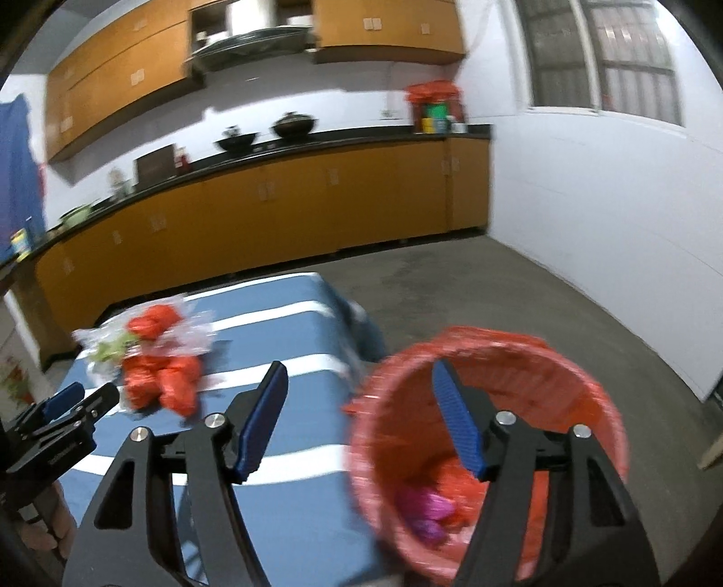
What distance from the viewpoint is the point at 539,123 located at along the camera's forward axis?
1128 millimetres

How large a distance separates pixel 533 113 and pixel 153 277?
2.649 meters

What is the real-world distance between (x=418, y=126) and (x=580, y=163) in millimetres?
1309

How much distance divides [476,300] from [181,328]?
49.30 inches

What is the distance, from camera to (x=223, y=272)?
166.1 cm

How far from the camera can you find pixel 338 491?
0.179 meters

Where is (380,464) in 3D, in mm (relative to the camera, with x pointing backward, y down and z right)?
(-207, 148, 17)

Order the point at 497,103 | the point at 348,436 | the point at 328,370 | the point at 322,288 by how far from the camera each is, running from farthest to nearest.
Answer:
the point at 497,103 → the point at 322,288 → the point at 328,370 → the point at 348,436

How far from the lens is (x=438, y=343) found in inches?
12.49

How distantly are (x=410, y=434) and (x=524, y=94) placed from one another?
1961 mm

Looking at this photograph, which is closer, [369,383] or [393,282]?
[369,383]

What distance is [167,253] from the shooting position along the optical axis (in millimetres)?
1494

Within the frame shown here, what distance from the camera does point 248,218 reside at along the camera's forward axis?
1.543 m

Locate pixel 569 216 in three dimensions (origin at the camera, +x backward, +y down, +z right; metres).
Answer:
(-1.151, -0.416, 1.128)

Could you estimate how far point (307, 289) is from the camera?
0.481m

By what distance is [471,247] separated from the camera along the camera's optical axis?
180.8 centimetres

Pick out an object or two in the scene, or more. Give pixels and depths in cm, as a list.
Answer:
- red-lined waste basket (520, 361): 29.4 cm

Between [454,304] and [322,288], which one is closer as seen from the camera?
[322,288]
